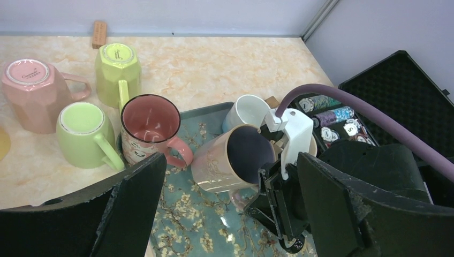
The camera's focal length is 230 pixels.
Horizontal centring requires the pink mug at (38, 95) to move toward the right.
The gripper lines up with the light green mug at (85, 136) by moving to the left.
In this shot, the vertical image direction of the light green mug at (85, 136) with respect to the pink mug at (38, 95) is down.
